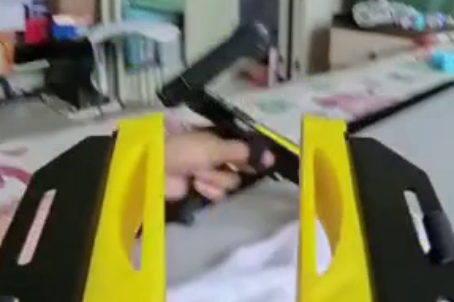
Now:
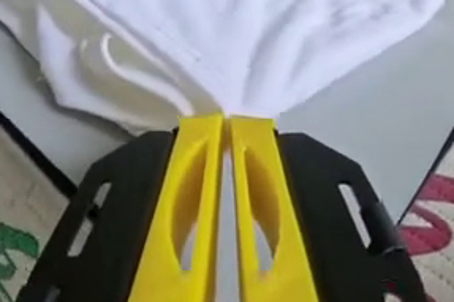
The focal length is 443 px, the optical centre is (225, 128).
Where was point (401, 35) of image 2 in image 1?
out of view
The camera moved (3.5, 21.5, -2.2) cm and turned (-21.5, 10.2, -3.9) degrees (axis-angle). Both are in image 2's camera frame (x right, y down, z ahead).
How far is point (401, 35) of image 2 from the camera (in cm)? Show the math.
In image 1: out of view, so can't triangulate
Depth by eye ≈ 46.6 cm
